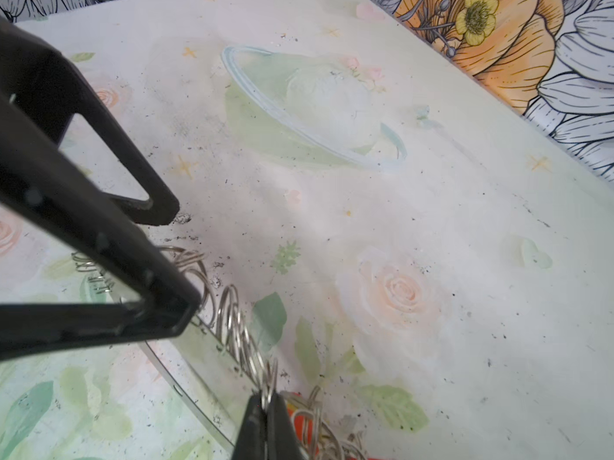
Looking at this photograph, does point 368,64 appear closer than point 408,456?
No

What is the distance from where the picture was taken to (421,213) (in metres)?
0.34

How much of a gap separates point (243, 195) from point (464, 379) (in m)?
0.25

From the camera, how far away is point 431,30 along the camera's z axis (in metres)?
0.54

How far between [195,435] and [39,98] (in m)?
0.21

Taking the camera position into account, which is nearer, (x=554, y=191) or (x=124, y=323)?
(x=124, y=323)

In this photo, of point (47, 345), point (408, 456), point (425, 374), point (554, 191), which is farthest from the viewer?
point (554, 191)

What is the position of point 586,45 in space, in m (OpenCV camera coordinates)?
(0.329, -0.207, 0.418)

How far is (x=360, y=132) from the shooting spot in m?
0.38

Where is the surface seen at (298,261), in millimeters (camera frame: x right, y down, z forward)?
(-10, 29, 276)

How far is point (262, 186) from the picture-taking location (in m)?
0.31

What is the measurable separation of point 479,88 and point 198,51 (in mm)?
402

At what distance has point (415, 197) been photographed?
1.134 ft

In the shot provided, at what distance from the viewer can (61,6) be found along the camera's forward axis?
405 millimetres

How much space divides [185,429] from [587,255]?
42.7cm

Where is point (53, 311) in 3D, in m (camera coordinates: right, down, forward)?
(-0.061, 0.018, 0.062)

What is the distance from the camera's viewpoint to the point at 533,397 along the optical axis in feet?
0.88

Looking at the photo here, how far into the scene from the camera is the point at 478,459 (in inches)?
9.23

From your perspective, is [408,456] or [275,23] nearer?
[408,456]

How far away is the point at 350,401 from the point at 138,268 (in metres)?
0.21

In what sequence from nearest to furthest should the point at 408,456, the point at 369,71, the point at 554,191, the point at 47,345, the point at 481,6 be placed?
the point at 47,345, the point at 408,456, the point at 554,191, the point at 369,71, the point at 481,6

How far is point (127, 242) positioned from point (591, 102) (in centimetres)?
56.3

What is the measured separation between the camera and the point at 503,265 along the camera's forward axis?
327mm
